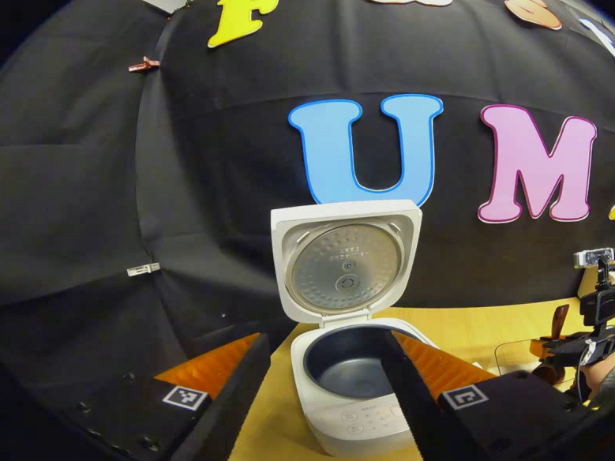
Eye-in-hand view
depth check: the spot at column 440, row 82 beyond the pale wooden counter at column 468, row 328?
no

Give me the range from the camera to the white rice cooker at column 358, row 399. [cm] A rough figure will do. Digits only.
28

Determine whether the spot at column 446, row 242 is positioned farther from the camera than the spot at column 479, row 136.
yes

